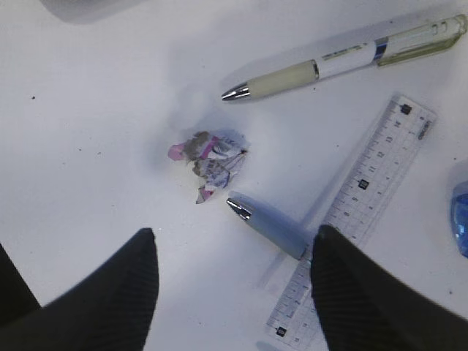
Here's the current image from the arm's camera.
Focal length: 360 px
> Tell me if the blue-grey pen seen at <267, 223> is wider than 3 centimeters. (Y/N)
N
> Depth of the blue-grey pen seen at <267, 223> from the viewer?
~8.4 inches
